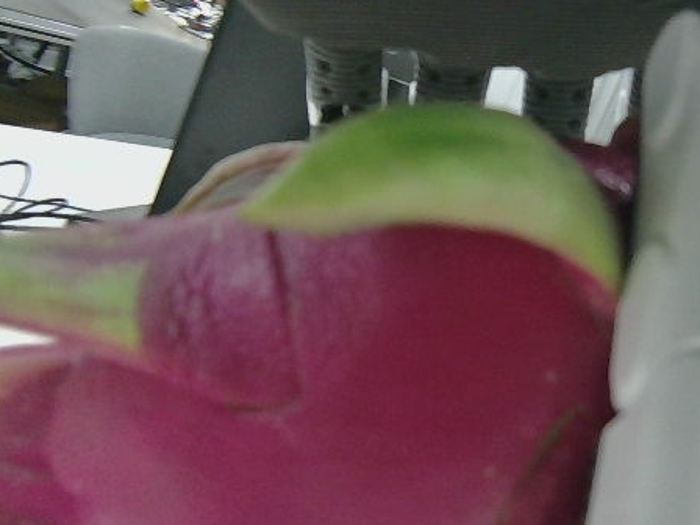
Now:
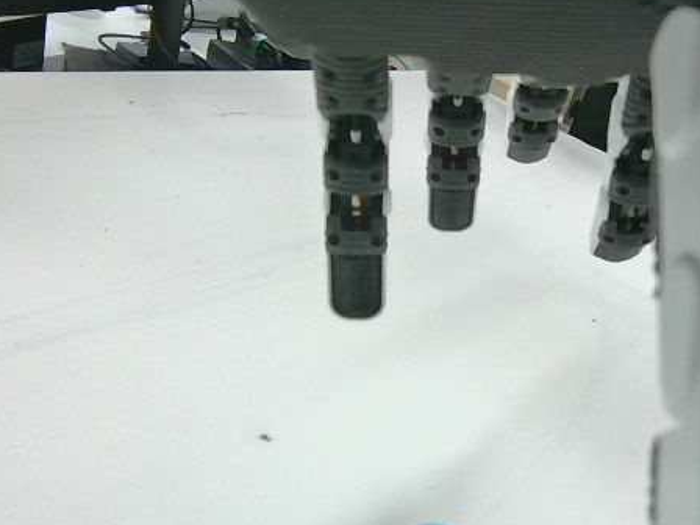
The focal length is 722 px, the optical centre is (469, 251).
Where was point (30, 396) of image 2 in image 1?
out of view
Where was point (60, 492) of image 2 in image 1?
out of view
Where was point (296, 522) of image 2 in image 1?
out of view
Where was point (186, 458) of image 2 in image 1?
out of view
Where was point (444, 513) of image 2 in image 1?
out of view
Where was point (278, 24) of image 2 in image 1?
on the gripper
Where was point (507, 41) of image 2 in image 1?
on the gripper
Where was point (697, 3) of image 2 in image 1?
on the gripper
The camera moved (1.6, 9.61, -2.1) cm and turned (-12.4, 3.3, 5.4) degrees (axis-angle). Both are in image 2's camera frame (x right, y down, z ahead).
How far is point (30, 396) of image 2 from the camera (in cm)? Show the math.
Same point in image 1: out of view, so can't triangulate
Depth ≈ 38.1 cm
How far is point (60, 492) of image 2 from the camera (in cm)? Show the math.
Same point in image 1: out of view, so can't triangulate
Depth ≈ 34.0 cm
